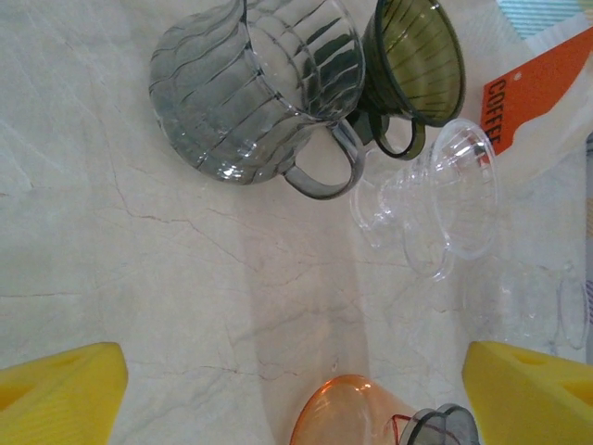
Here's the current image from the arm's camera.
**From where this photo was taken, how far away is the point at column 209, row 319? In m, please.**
0.231 m

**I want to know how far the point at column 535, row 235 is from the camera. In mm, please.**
544 mm

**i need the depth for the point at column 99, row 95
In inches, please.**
8.0 in

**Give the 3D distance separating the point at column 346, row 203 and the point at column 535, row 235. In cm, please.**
39.8 cm

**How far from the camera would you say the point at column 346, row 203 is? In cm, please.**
31.2 cm

